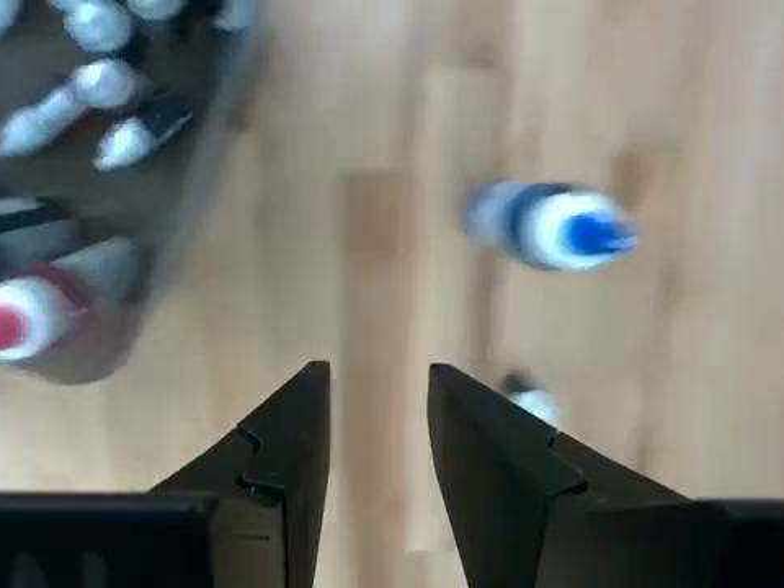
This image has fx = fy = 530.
Prompt: If horizontal pixel positions are counted from the image's left edge, is the blue-tipped bottle at pixel (x=552, y=222)'s value smaller or larger than the gripper's?
Response: larger

Prompt: Once the picture is given a quarter turn to the right, is the blue-tipped bottle at pixel (x=552, y=222) positioned lower or higher than the white-capped bottle at pixel (x=36, y=307)?
Response: lower

